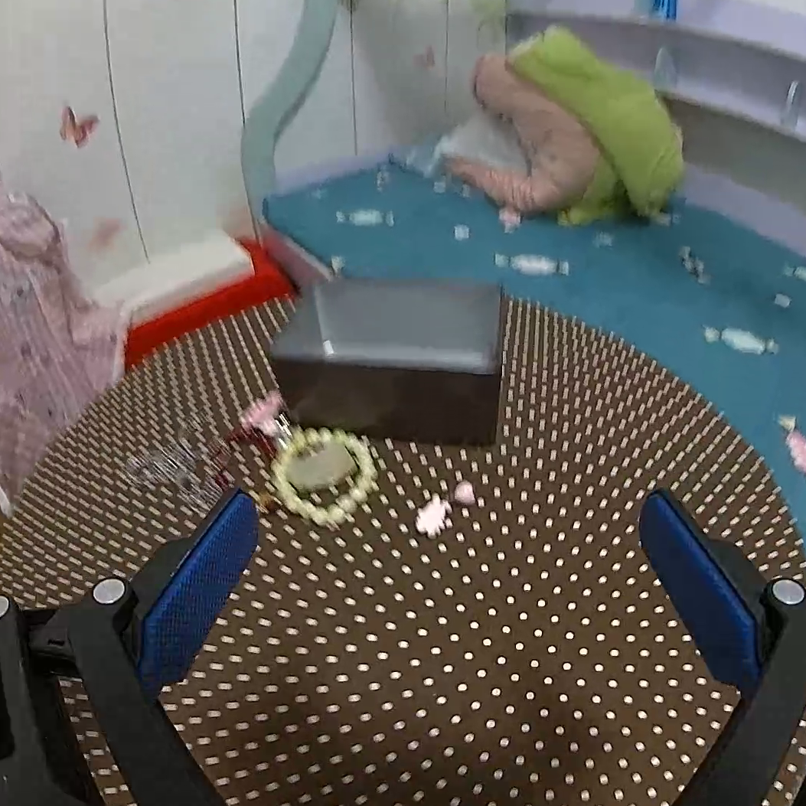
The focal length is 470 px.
The real-world width of the dark open box located at (396, 360) is close to 14.0 centimeters.
In this image, the depth of the round brown polka-dot table located at (449, 666) is roughly 19.6 centimeters.
Depth-wise, of the dark open box located at (396, 360) and the teal bunk bed located at (641, 275), the nearer is the dark open box.
